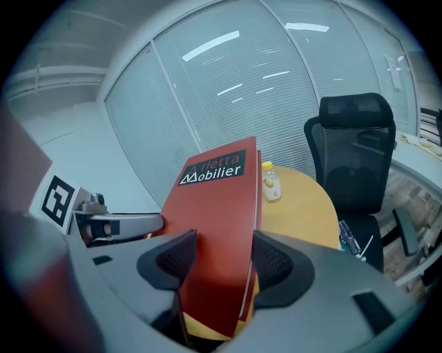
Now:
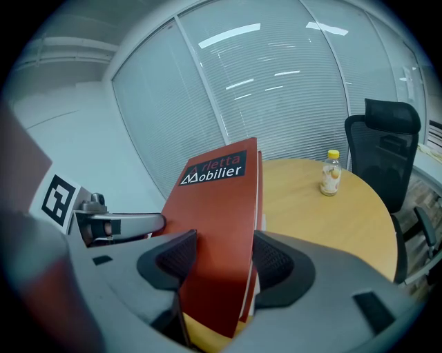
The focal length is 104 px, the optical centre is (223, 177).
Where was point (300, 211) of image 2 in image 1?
hidden
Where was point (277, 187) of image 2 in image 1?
hidden
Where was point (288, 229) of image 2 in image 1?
hidden
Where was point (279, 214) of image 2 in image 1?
hidden
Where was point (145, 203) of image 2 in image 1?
[141, 209]
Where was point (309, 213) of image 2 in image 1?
hidden
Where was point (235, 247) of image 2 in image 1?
on the gripper
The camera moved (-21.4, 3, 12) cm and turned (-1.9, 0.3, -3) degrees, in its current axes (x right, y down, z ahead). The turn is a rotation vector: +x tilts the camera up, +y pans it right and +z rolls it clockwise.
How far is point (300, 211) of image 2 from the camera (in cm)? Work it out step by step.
Match in image 1: hidden, so can't triangulate
Depth by eye ≈ 30.7 cm
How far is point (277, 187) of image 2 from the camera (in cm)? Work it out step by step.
Match in image 1: hidden, so can't triangulate
Depth by eye ≈ 47.0 cm
